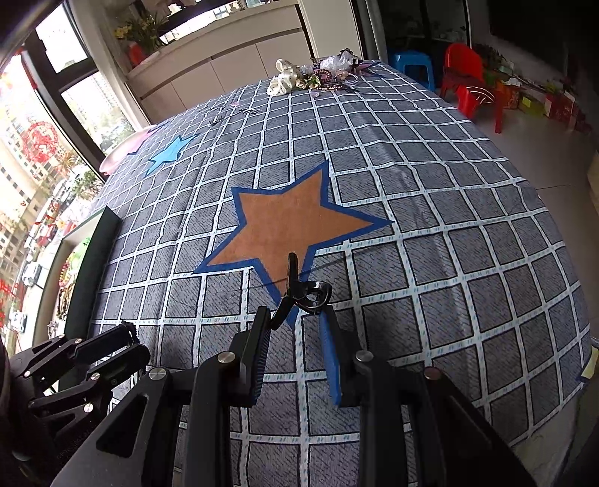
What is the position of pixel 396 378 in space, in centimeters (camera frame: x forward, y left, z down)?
(6.9, -3.7, 4.4)

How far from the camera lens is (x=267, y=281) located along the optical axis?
0.17m

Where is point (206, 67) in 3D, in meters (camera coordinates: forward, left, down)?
(0.971, 0.524, -1.136)

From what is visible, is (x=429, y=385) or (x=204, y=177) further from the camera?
(x=204, y=177)

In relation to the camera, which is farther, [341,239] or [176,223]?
[176,223]

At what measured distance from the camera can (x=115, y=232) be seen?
28.3cm

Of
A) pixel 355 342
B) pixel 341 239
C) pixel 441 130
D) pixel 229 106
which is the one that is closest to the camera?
pixel 355 342

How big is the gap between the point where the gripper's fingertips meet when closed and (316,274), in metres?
0.04

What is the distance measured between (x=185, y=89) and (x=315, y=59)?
1141mm

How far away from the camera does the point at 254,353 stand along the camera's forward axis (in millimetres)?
83

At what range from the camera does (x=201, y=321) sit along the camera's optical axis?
0.17m

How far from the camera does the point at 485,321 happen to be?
0.355 ft

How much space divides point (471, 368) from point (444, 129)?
27.6 centimetres

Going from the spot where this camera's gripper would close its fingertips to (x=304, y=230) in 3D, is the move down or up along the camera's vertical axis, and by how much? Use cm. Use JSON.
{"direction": "up", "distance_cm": 5.6}

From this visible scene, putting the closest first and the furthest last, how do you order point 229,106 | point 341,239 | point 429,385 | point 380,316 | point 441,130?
point 429,385
point 380,316
point 341,239
point 441,130
point 229,106

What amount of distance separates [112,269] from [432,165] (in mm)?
398

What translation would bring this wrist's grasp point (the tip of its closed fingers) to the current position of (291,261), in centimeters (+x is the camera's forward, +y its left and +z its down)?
(1.3, 0.2, -3.3)

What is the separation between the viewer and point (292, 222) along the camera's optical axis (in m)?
0.19

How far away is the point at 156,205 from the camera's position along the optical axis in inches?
10.81

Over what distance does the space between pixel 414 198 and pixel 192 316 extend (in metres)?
0.21

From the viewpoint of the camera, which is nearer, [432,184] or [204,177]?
[432,184]

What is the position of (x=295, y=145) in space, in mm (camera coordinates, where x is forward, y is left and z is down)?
(254, -3, -132)

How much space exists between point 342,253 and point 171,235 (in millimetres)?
181

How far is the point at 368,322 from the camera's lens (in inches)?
5.27

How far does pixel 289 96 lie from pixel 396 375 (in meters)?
0.45

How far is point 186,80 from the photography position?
1008 mm

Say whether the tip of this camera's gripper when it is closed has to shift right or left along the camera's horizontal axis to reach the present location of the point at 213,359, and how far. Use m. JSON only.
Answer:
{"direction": "left", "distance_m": 0.031}
